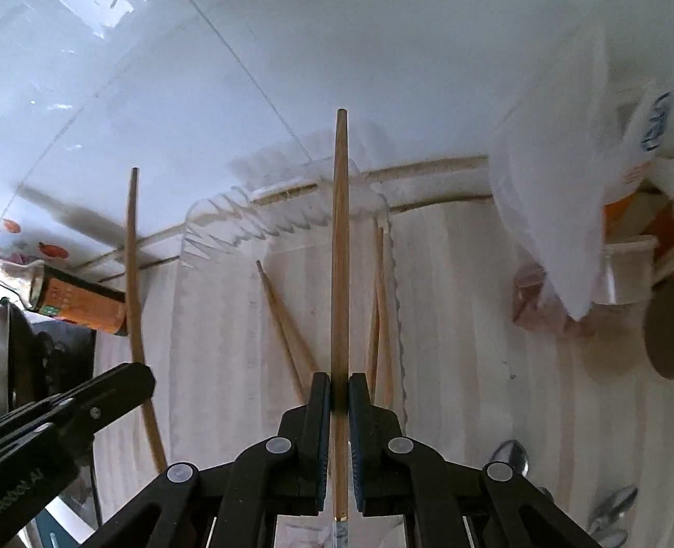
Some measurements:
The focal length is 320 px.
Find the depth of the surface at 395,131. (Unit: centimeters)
20.7 cm
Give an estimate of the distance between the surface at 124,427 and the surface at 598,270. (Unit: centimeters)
51.8 cm
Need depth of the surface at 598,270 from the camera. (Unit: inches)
5.1 in
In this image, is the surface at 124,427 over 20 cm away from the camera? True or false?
true
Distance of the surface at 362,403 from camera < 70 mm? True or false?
false
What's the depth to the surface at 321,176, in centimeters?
25.7 cm
